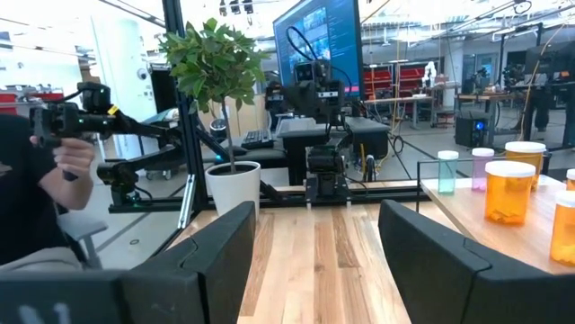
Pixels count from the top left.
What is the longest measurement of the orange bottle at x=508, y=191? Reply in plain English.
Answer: The estimate for the length of the orange bottle at x=508, y=191 is 0.072 m.
